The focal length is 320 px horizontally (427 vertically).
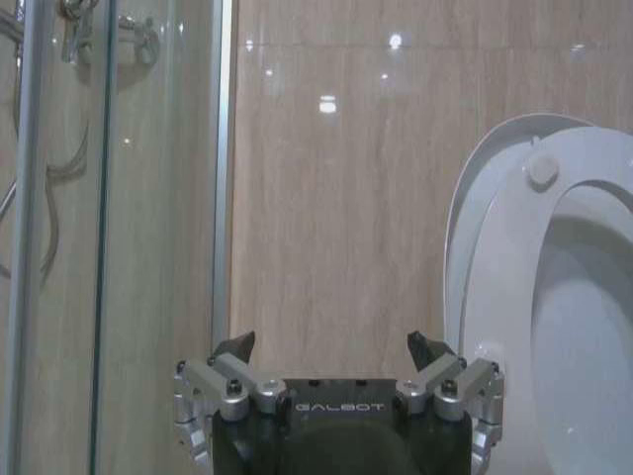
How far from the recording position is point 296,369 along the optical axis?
68.3 cm

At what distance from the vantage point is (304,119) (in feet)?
2.44

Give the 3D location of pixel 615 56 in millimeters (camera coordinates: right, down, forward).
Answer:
(666, -307, 706)

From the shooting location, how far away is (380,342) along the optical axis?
0.67 meters

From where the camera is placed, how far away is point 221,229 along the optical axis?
73.2 cm

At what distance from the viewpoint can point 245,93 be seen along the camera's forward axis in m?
0.77

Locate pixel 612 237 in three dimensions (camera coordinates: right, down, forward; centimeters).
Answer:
(42.1, -0.5, 44.9)

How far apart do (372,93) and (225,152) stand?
1.155 ft

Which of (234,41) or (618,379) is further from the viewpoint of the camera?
(234,41)

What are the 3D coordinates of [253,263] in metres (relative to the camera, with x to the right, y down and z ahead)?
(-0.139, 0.037, 0.713)

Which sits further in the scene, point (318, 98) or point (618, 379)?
point (318, 98)

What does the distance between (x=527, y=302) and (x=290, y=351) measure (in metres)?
0.45

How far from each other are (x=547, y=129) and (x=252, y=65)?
0.61 m

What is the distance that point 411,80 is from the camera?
0.73m

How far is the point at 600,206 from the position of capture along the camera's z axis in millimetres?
445

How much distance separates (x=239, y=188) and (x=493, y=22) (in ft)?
2.14

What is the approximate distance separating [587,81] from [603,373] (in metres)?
0.51

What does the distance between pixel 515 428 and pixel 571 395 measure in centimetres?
17.1

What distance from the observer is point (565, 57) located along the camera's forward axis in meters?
0.71

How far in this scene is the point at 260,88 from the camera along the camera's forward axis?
2.510 ft

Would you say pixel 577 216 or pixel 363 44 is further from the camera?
pixel 363 44
